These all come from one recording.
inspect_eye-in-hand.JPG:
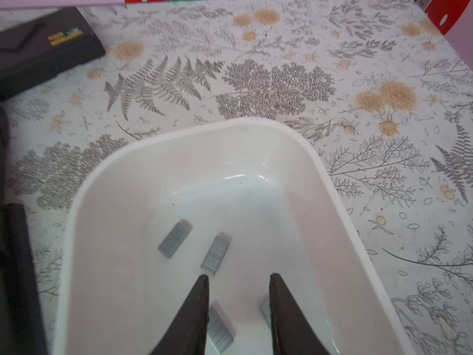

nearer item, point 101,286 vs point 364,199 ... Point 101,286.
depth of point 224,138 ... 6.0 inches.
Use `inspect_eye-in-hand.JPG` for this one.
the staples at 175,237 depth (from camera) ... 6.8 inches.
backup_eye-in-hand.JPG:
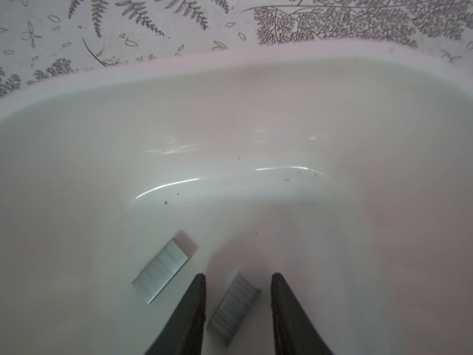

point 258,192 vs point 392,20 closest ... Point 258,192.
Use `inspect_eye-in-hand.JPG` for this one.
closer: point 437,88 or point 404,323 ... Point 404,323.
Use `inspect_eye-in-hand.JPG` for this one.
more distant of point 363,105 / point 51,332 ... Point 363,105.
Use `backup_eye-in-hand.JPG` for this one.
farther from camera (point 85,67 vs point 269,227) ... Point 85,67.
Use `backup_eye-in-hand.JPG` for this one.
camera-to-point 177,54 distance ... 5.1 inches.
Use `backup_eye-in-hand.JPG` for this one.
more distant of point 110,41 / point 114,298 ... Point 110,41.
